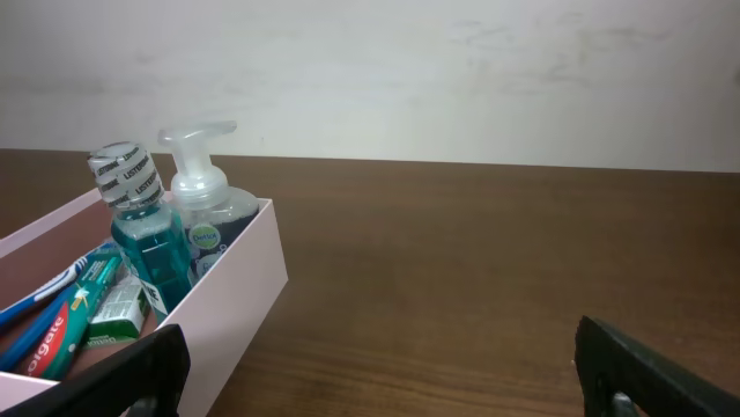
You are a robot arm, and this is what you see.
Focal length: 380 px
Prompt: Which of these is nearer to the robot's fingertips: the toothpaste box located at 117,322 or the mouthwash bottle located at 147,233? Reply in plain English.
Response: The mouthwash bottle is the nearer one.

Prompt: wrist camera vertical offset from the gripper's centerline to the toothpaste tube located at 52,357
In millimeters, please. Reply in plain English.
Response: Shift 141 millimeters down to line up.

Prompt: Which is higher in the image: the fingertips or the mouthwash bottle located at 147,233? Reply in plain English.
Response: The mouthwash bottle located at 147,233 is higher in the image.

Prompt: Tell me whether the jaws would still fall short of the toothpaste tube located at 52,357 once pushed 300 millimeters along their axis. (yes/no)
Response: No

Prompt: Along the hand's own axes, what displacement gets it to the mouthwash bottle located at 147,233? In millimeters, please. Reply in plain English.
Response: The gripper should go 128 millimeters to the left, 32 millimeters down and 118 millimeters forward.

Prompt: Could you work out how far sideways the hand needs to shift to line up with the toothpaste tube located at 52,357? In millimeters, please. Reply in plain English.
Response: It's 231 millimeters to the left.

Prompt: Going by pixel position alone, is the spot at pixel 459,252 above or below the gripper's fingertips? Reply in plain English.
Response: The spot at pixel 459,252 appears above the gripper's fingertips in the 2D image.

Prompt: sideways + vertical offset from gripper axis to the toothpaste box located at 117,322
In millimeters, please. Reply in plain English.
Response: To center the toothpaste box located at 117,322 on the tool axis, the gripper moves 203 millimeters to the left and 138 millimeters down.

